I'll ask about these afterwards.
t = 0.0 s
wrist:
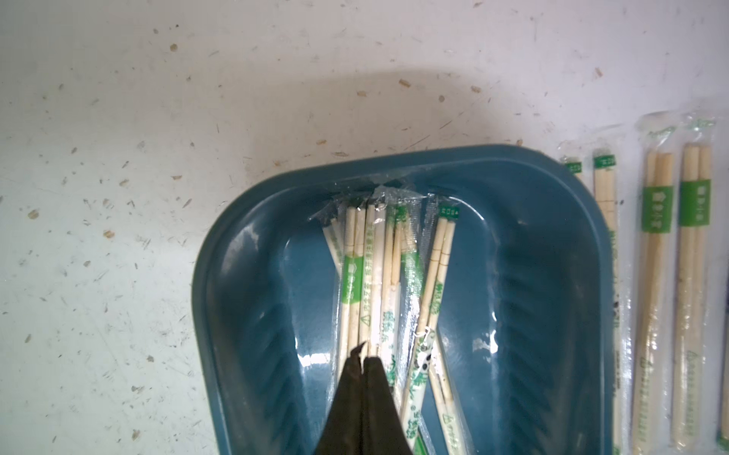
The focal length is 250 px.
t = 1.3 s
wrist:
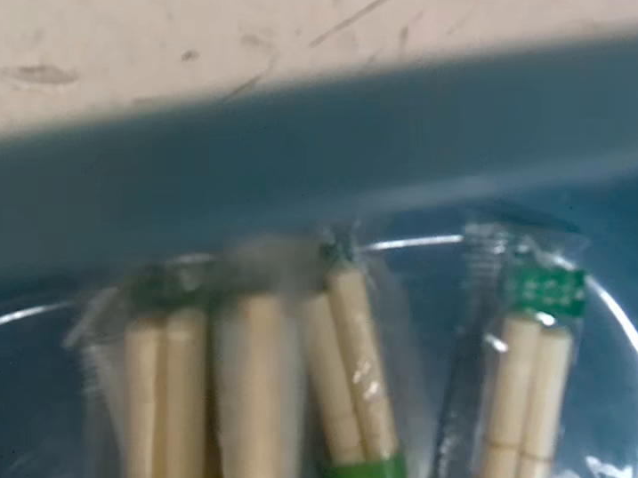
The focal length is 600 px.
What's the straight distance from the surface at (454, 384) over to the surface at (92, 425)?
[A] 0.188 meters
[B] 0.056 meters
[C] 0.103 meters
B
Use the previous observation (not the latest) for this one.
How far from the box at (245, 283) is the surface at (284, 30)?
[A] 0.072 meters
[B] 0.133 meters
B
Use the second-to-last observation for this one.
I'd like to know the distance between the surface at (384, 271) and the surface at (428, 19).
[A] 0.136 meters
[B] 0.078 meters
A
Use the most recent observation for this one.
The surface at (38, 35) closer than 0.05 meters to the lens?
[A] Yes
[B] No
B
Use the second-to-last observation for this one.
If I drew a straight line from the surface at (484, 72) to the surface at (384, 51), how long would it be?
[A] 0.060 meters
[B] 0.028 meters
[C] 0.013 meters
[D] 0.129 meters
A
